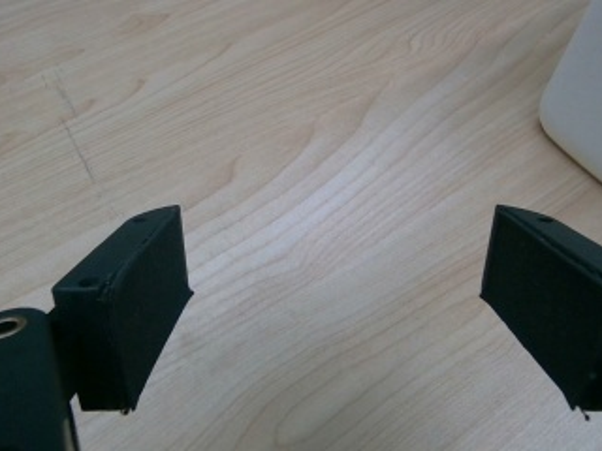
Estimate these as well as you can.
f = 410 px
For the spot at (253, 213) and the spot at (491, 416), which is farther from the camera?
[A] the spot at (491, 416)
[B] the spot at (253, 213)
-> B
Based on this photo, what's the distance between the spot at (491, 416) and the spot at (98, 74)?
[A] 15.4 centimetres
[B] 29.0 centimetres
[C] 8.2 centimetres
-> B
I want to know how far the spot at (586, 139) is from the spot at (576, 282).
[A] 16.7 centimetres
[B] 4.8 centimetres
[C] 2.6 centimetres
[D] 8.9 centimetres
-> A
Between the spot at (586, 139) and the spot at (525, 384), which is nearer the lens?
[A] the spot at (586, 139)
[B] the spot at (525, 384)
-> B
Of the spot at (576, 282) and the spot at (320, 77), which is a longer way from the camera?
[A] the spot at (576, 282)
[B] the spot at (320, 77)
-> B
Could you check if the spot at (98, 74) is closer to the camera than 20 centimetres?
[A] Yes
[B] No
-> B
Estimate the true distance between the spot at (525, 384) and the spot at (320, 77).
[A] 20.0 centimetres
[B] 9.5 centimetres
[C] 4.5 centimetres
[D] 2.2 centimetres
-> A
